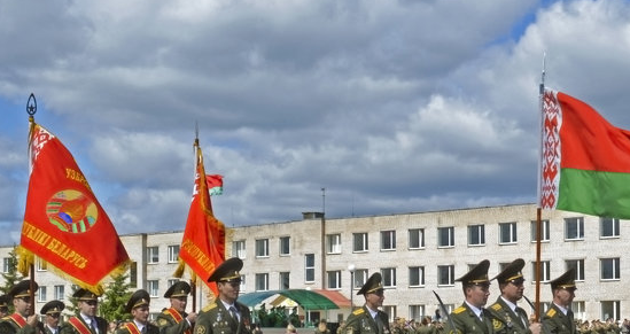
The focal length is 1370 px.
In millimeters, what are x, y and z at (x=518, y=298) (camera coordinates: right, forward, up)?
(1736, 11660, -1130)

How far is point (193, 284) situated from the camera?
56.8ft

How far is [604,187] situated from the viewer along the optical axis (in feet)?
46.7

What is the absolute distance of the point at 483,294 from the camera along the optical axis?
36.3 feet

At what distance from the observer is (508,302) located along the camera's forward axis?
1167 cm

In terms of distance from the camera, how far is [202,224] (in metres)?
20.1

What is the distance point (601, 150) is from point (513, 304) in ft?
10.7

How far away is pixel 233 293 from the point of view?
12.2 meters

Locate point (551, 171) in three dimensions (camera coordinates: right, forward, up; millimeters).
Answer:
(2479, 14289, -48)

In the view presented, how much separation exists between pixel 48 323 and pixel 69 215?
1.27m

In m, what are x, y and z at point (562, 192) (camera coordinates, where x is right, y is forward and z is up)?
(2.58, 14.15, -0.26)

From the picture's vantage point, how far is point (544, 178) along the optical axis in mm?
14294

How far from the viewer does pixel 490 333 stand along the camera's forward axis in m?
10.9

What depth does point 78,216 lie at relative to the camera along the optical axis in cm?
1596
